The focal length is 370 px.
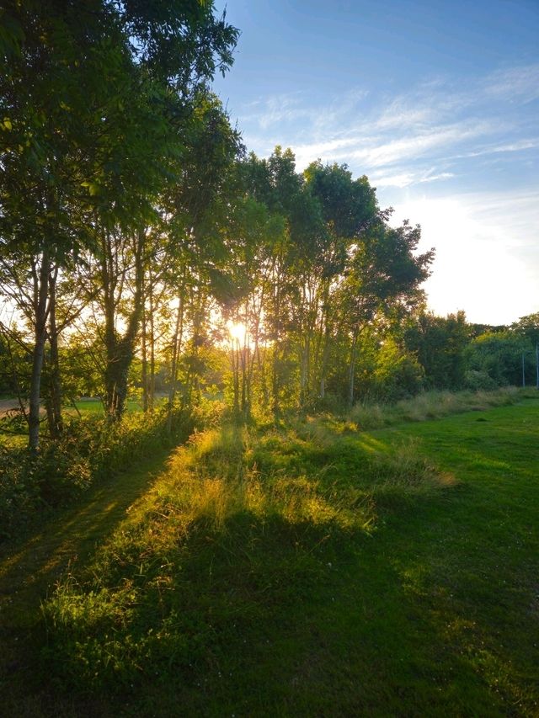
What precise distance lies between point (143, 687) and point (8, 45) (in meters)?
4.84

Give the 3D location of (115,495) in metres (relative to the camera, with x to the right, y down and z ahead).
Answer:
(-2.91, 2.59, 7.06)

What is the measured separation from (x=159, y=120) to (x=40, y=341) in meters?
4.75

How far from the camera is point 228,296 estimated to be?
1348 cm

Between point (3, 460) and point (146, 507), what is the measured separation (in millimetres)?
2215

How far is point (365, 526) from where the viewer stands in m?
5.34

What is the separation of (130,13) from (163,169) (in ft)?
7.45

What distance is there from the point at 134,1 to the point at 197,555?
673cm

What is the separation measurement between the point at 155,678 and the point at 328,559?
7.82 feet

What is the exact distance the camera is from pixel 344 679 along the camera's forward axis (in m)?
2.92

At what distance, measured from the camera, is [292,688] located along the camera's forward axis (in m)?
2.86

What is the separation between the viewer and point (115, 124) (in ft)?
13.1

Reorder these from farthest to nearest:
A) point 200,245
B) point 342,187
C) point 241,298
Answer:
point 342,187, point 241,298, point 200,245

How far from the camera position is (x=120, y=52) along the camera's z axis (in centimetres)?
402

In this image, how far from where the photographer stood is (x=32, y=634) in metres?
3.34

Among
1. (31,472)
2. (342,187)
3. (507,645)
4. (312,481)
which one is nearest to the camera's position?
(507,645)

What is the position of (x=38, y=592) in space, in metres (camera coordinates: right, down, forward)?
(-2.49, 2.51, 4.00)

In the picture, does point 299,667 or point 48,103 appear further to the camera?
point 48,103

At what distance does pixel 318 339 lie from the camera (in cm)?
2367

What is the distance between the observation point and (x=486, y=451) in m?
10.6

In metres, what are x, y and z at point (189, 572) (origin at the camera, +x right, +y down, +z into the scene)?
(-0.90, 2.42, 4.22)

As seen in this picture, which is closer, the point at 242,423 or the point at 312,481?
the point at 312,481

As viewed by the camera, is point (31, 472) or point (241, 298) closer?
point (31, 472)
